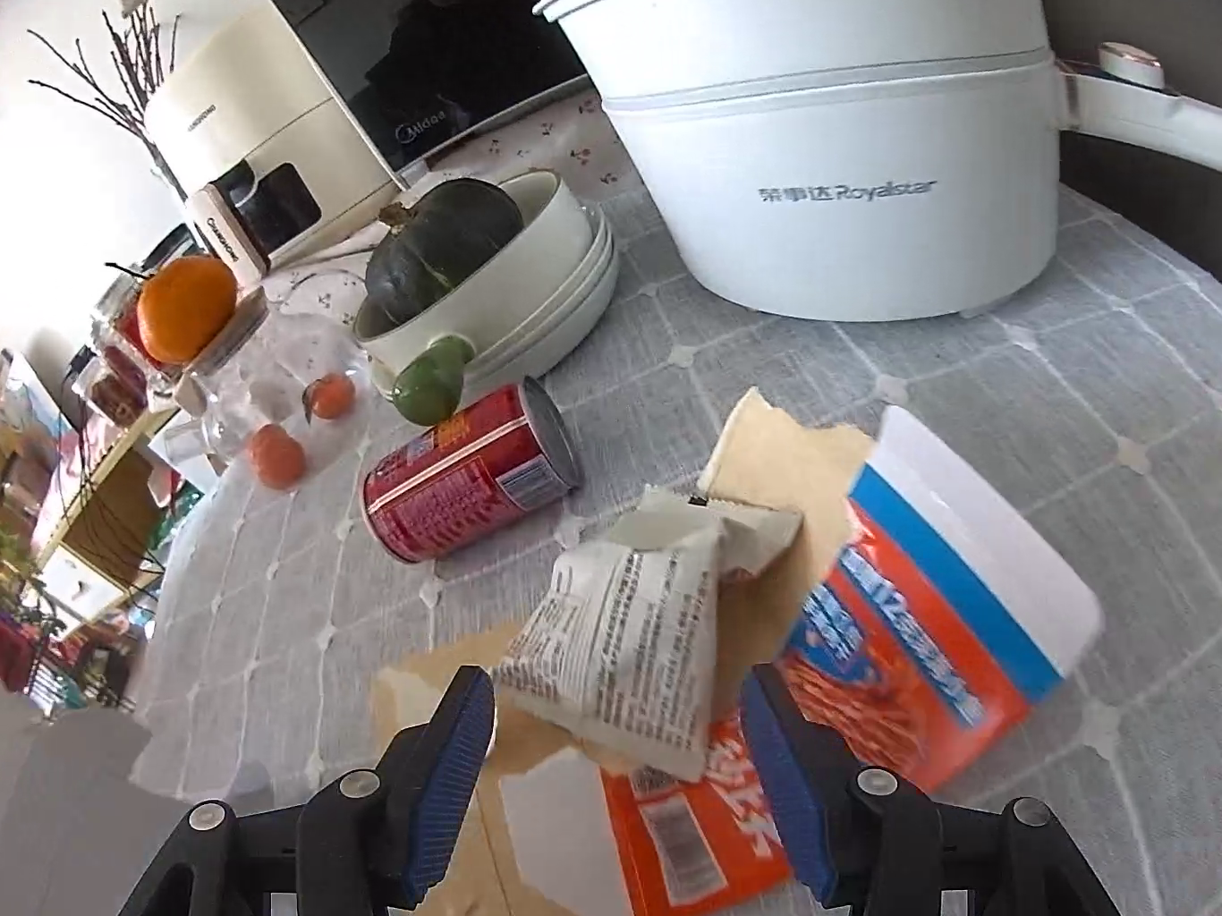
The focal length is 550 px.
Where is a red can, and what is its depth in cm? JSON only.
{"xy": [498, 462], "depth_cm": 19.8}
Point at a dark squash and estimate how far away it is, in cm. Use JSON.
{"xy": [454, 232], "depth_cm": 24.3}
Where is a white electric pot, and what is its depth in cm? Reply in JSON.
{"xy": [836, 98], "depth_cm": 12.2}
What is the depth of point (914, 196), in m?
0.144
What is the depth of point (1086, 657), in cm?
11.2
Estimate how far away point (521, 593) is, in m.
0.211
